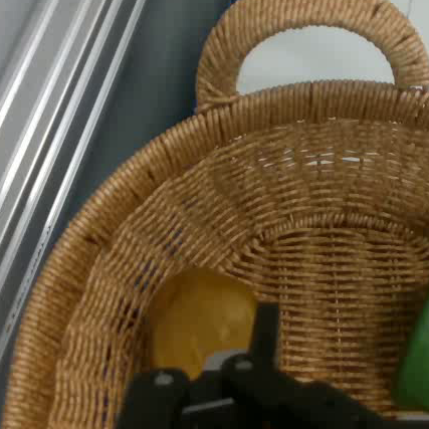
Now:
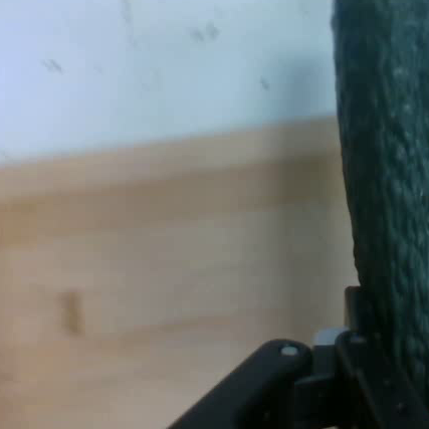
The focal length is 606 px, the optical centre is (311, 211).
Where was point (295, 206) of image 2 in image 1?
out of view
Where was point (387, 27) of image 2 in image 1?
out of view
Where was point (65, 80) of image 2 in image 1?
out of view
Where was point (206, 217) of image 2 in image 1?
out of view
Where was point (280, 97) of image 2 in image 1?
out of view
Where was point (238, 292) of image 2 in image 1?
out of view
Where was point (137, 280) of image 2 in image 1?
out of view
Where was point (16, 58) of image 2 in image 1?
out of view
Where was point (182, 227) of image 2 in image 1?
out of view
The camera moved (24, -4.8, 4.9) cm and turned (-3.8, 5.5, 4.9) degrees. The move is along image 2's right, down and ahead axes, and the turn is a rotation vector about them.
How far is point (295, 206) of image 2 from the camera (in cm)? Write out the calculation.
Same point in image 1: out of view, so can't triangulate
Estimated depth ≈ 29.2 cm
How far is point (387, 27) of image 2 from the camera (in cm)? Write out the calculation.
Same point in image 1: out of view, so can't triangulate
Estimated depth ≈ 16.5 cm
